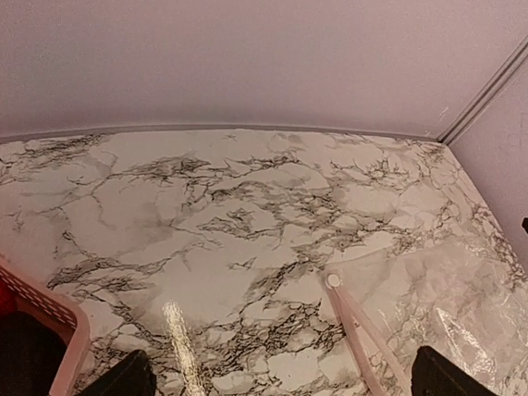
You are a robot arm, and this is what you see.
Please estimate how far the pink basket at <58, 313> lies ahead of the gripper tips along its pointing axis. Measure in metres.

0.08 m

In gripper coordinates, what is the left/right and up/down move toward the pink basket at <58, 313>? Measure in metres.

left: 0.17 m / down: 0.07 m

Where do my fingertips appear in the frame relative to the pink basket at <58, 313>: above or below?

below

